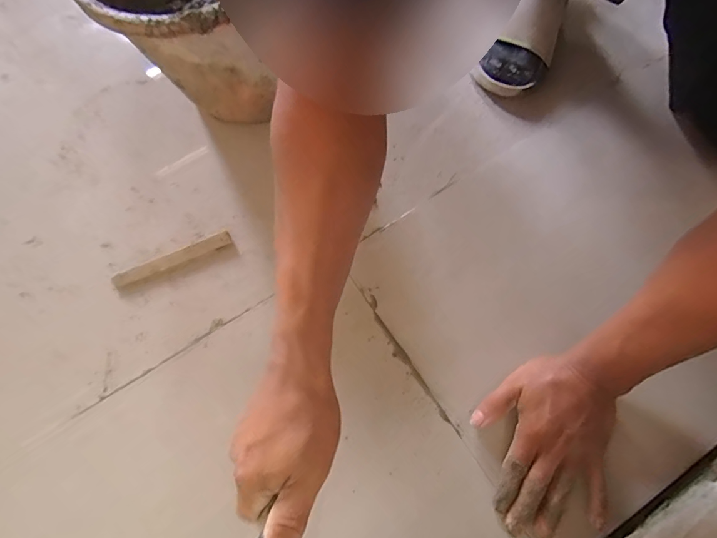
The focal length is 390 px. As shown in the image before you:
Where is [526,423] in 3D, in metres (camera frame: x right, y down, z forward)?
(0.153, 0.141, 0.359)

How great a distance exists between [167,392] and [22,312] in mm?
203

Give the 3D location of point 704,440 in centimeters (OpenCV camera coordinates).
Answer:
(35.0, 17.3, 40.0)

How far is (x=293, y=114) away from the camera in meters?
0.25

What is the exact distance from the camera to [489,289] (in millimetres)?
440

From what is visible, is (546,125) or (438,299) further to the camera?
(546,125)

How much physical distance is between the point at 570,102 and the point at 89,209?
0.63 m

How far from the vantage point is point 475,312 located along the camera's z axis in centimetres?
43.3

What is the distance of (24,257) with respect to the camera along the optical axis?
477 millimetres

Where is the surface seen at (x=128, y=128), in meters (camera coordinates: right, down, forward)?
(-0.309, -0.189, 0.531)

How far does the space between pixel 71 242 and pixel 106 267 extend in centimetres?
6.4

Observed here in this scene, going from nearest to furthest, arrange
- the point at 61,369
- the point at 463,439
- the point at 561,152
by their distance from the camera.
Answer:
the point at 463,439
the point at 61,369
the point at 561,152

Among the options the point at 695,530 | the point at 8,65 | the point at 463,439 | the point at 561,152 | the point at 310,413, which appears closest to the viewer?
the point at 310,413

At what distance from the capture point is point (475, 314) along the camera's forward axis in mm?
432

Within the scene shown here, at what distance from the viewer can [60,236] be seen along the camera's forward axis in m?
0.48

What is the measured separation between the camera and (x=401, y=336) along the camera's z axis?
1.390 ft

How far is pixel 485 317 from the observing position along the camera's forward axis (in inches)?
16.94

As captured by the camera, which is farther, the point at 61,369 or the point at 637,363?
the point at 61,369

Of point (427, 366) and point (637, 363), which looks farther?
point (427, 366)

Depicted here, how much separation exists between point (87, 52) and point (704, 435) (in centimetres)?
91.4

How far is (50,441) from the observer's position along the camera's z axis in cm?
40.0

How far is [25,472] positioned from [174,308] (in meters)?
0.20

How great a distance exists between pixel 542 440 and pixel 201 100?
0.51m
